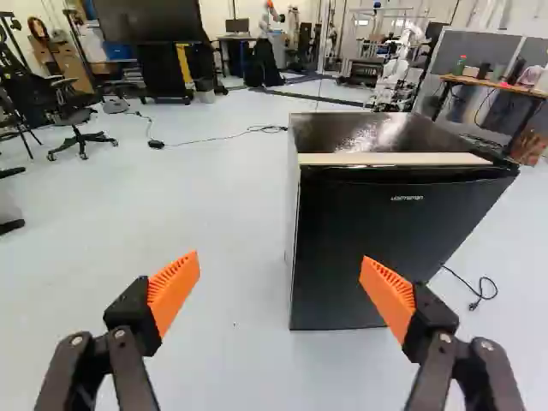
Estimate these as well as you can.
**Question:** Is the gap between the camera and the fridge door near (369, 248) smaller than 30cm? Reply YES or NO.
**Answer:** NO.

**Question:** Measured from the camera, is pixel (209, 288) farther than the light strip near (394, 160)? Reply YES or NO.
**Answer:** YES.

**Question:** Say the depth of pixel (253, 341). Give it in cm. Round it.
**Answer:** About 86cm.

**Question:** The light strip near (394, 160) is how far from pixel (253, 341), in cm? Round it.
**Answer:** About 85cm.

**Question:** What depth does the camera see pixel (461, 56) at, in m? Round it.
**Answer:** About 2.30m.

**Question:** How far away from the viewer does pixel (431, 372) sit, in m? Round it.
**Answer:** About 0.09m.

